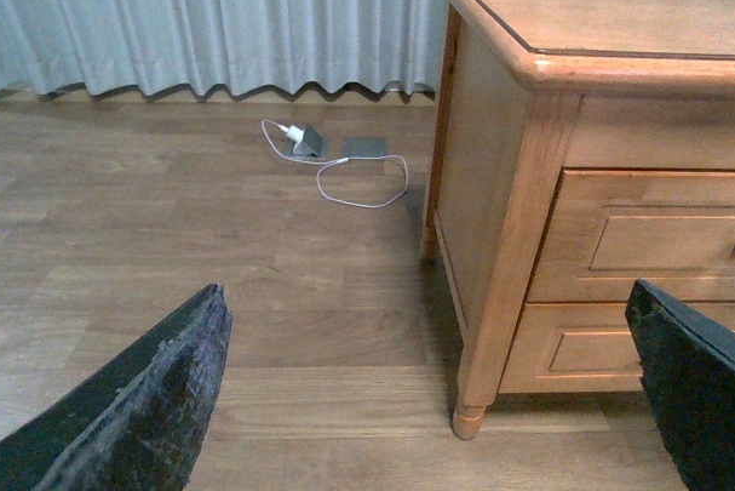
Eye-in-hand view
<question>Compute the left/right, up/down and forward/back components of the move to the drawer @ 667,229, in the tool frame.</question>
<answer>25.3cm right; 16.2cm down; 28.3cm forward.</answer>
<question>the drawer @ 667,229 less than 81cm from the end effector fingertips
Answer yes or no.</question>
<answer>Yes.</answer>
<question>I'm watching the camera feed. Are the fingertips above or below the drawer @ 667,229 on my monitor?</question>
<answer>Below.</answer>
